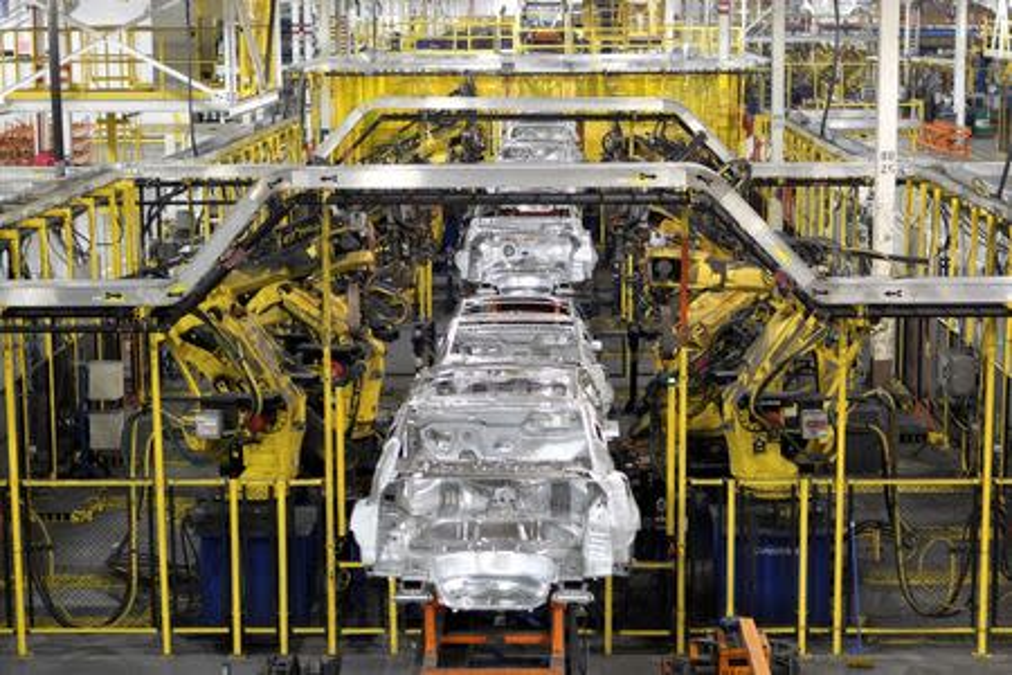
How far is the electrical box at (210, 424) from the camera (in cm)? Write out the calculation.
Edge pixels: (208, 409), (208, 439)
Real size ≈ 20.1 cm
Size in the image = 439 - 409 = 30 px
Focal length ≈ 1700 px
Distance = focal length × real size / size in the image = 1700 × 20.1 / 30 = 1139.0 cm
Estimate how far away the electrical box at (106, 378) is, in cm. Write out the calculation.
Edge pixels: (106, 360), (106, 401)
Real size ≈ 27.6 cm
Size in the image = 401 - 360 = 41 px
Distance = focal length × real size / size in the image = 1700 × 27.6 / 41 = 1144.4 cm
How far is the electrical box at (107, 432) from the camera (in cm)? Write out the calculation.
Edge pixels: (107, 410), (107, 451)
Real size ≈ 27.9 cm
Size in the image = 451 - 410 = 41 px
Distance = focal length × real size / size in the image = 1700 × 27.9 / 41 = 1156.8 cm
